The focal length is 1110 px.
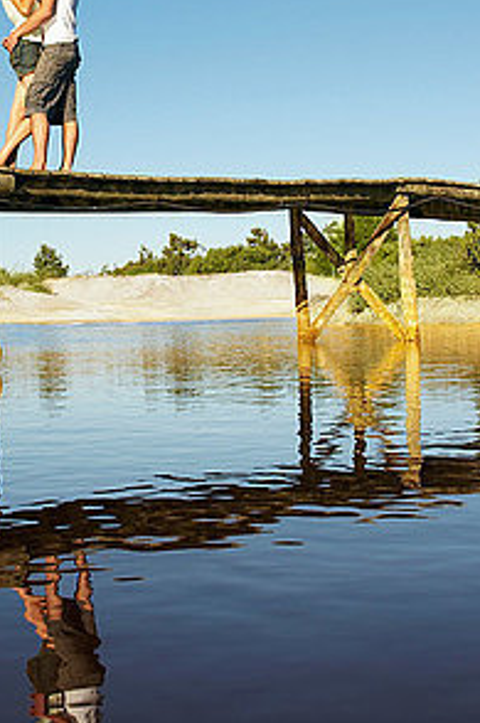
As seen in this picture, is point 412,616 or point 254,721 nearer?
point 254,721

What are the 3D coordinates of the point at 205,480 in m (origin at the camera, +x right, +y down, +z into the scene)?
(-0.22, 0.75, 7.21)

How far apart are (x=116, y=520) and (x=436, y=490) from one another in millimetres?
1944

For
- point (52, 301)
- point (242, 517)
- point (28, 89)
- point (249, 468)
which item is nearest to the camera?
point (242, 517)

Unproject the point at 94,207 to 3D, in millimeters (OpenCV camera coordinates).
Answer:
(-2379, -2518, 18036)

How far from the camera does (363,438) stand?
906cm

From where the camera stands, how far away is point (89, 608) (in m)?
4.21

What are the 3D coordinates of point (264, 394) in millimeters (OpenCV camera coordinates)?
(283, 382, 13324)

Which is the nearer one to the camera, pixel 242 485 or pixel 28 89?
pixel 242 485

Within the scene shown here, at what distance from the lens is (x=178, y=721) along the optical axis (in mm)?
3075

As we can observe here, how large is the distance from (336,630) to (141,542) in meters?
1.66

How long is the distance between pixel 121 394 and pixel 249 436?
4896 mm

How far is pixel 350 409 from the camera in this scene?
37.2ft

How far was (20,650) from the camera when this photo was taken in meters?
3.71

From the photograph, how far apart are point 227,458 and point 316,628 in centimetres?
422

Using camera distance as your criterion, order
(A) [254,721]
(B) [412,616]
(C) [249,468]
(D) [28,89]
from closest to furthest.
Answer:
(A) [254,721]
(B) [412,616]
(C) [249,468]
(D) [28,89]

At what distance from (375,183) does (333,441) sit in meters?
12.7

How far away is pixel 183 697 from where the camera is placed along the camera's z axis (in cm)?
327

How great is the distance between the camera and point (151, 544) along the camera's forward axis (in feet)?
17.5

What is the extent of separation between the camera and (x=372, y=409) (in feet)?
37.1

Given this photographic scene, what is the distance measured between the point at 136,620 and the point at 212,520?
6.10 feet

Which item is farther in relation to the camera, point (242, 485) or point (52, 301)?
point (52, 301)

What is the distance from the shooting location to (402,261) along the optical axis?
72.0 ft
